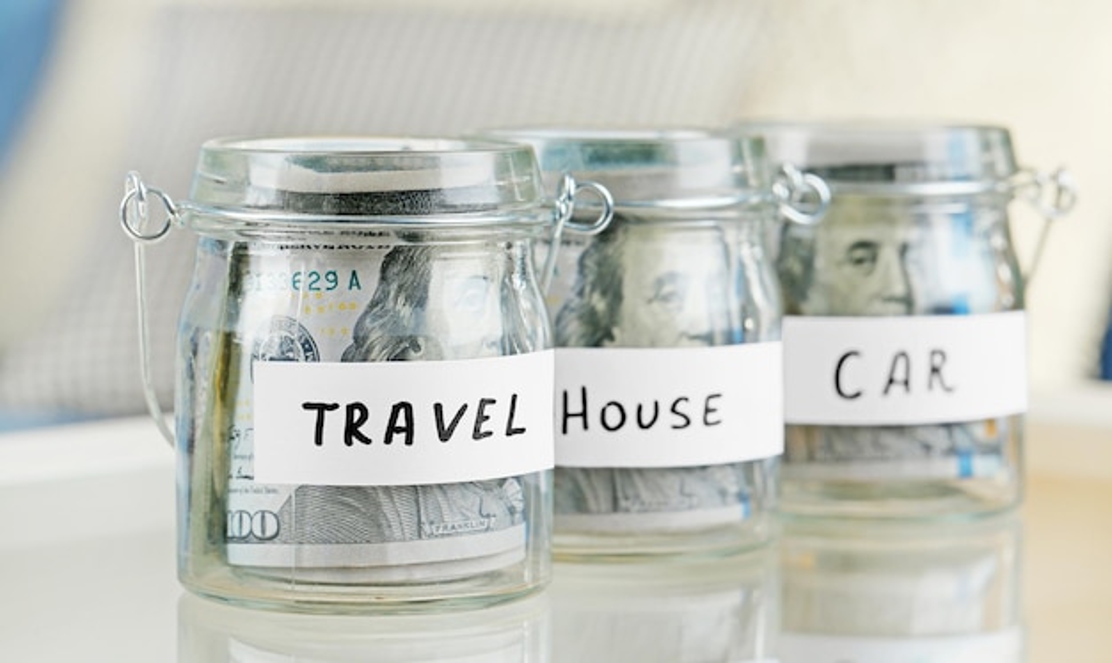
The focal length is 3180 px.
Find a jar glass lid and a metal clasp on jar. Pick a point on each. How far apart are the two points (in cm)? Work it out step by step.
Jar glass lid: pixel (365, 176), depth: about 63.2 cm
Metal clasp on jar: pixel (173, 217), depth: about 66.4 cm
Gap across the image: about 4.3 cm
Depth gap = 66.4 - 63.2 = 3.2 cm
Distance = sqrt(gap across the image^2 + depth gap^2) = sqrt(4.3^2 + 3.2^2) = 5.4 cm
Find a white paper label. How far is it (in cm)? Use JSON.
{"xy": [402, 422], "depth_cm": 63.1}
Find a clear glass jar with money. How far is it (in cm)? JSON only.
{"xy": [363, 374], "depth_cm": 63.0}
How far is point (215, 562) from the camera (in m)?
0.653
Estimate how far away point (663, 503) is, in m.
0.698
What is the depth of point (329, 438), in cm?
63.1
